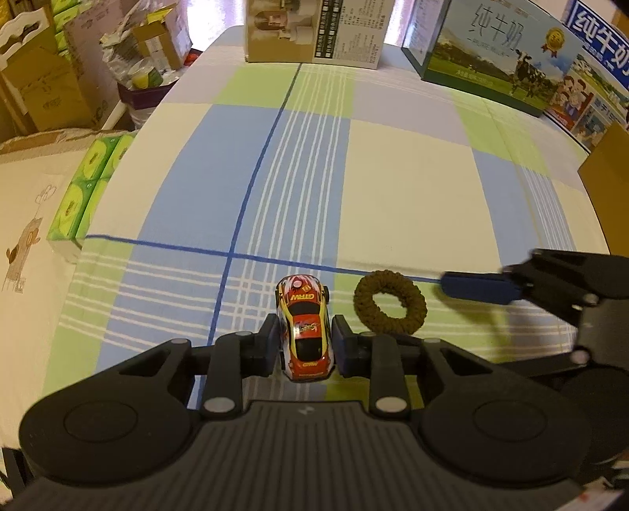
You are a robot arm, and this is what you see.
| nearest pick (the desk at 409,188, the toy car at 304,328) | the toy car |
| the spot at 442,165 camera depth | 26.1 cm |
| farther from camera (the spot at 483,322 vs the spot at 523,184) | the spot at 523,184 |
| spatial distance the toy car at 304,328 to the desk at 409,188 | 15.9 cm |
